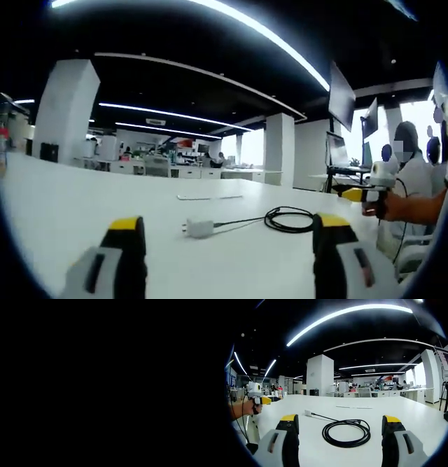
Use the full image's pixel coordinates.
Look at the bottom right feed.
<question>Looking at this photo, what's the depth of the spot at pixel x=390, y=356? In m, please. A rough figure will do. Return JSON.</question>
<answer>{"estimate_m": 3.32}</answer>
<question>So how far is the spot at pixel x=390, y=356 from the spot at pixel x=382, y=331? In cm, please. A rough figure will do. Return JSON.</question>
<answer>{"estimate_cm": 210}</answer>
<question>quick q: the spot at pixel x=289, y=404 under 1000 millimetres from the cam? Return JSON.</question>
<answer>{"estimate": true}</answer>
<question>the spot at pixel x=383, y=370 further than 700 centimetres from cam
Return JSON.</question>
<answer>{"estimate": false}</answer>
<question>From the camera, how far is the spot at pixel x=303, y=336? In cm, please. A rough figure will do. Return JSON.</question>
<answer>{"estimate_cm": 206}</answer>
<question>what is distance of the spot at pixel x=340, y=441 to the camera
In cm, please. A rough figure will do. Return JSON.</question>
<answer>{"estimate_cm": 15}</answer>
